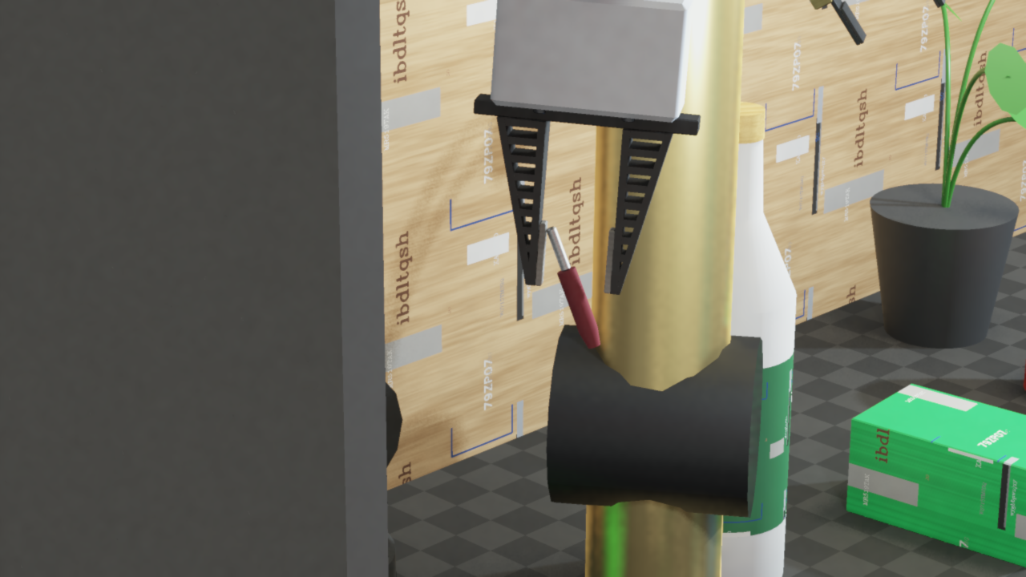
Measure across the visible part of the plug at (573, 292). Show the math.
True size ~ 5.1 cm
Edges: (550, 227), (594, 347)
Size in the image = sqrt((594 - 550)**2 + (347 - 227)**2) = 128 px
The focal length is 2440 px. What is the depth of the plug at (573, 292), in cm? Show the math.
Distance = focal length * true size / size in the image = 2440 * 5.1 / 128 = 97.2 cm
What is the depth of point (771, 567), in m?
1.510
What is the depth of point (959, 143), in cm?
262.2
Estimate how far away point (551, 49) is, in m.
0.916
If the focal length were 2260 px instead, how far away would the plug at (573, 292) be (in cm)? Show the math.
Distance = focal length * true size / size in the image = 2260 * 5.1 / 128 = 90.0 cm
